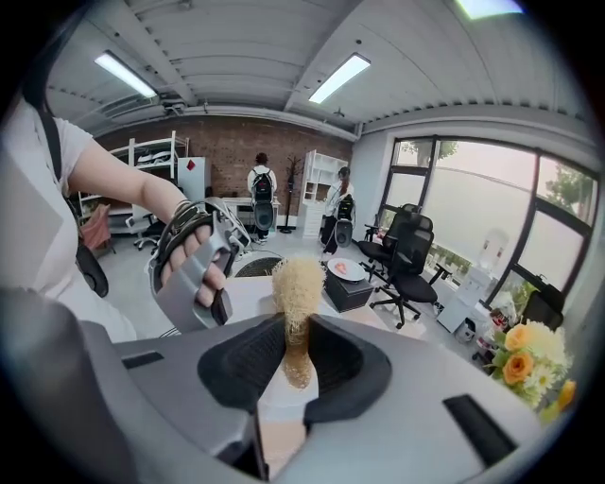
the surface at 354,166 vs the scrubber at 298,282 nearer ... the scrubber at 298,282
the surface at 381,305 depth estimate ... 1.6 m
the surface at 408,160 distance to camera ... 2.1 m
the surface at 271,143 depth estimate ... 2.7 m
